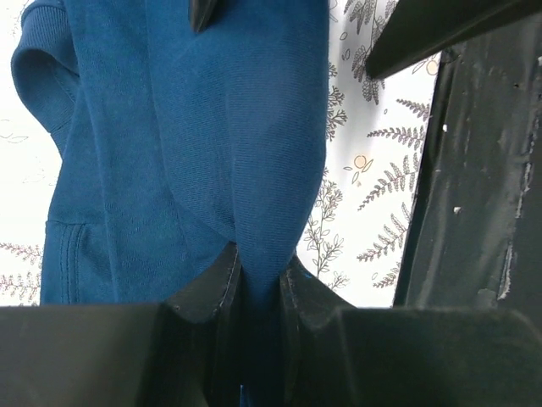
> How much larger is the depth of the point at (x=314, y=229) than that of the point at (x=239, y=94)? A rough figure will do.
Measured from the camera, the point at (x=314, y=229) sits behind the point at (x=239, y=94) by 8 cm.
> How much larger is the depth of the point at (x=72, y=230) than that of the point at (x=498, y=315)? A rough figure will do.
Measured from the camera, the point at (x=72, y=230) sits behind the point at (x=498, y=315) by 12 cm.
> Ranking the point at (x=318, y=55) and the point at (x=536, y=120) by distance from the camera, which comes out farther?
Depth comparison of the point at (x=318, y=55) and the point at (x=536, y=120): the farther is the point at (x=536, y=120).
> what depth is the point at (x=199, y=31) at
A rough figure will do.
The image puts the point at (x=199, y=31) at a depth of 13 cm.
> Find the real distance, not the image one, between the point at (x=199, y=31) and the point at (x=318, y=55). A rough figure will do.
The distance separating the point at (x=199, y=31) and the point at (x=318, y=55) is roughly 5 cm.
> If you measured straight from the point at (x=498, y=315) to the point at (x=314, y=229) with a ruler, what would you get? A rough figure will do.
From the point at (x=498, y=315) to the point at (x=314, y=229) it is 16 cm.
